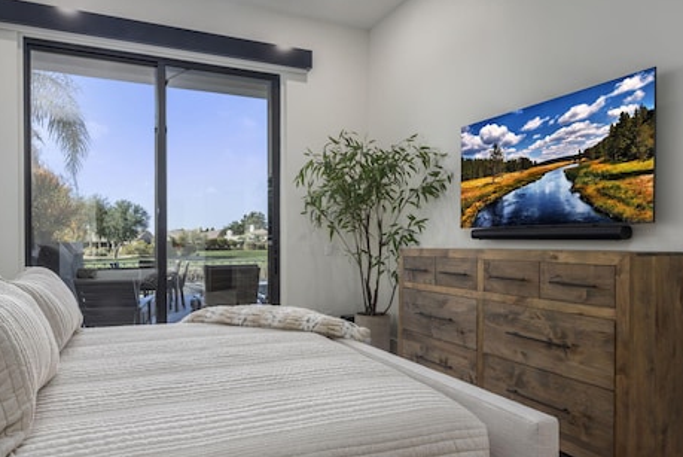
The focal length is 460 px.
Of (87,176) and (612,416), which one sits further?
(87,176)

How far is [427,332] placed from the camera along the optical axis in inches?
115

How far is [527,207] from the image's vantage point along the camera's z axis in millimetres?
2722

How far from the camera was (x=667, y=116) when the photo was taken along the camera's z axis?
2.20 m

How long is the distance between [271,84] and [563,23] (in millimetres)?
2312

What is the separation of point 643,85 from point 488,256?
1.00 m

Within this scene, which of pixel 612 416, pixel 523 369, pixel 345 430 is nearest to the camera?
pixel 345 430

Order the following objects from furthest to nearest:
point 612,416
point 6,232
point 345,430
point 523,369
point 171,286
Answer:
1. point 171,286
2. point 6,232
3. point 523,369
4. point 612,416
5. point 345,430

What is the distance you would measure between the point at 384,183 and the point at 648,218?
195cm

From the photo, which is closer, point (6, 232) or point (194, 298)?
point (6, 232)

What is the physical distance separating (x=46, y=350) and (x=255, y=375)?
1.81 feet

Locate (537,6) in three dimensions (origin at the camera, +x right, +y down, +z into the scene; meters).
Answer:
(1.11, -1.27, 2.85)

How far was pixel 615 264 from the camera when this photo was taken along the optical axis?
6.24 ft

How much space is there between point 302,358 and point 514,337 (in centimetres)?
126

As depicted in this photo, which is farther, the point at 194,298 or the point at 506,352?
the point at 194,298

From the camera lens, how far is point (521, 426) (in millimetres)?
1094

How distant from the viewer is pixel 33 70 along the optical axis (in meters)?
3.29

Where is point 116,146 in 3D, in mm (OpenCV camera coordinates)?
(-1770, -640, 3537)

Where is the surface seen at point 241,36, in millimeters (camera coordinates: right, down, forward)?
(-840, -1589, 3886)

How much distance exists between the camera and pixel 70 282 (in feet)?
10.9

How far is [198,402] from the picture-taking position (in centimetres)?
109

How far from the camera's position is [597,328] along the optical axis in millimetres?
1945

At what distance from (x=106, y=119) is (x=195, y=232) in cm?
111
